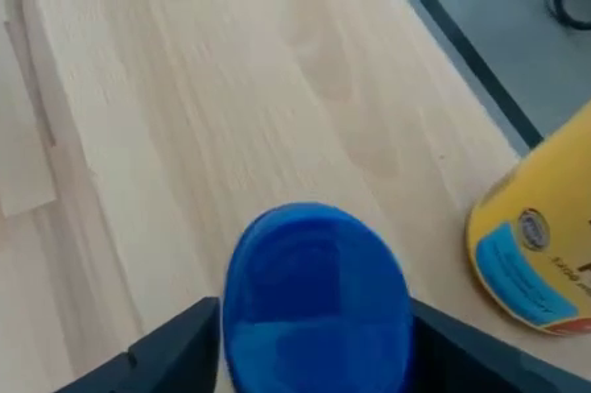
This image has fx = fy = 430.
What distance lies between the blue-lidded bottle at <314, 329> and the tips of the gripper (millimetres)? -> 24 millimetres
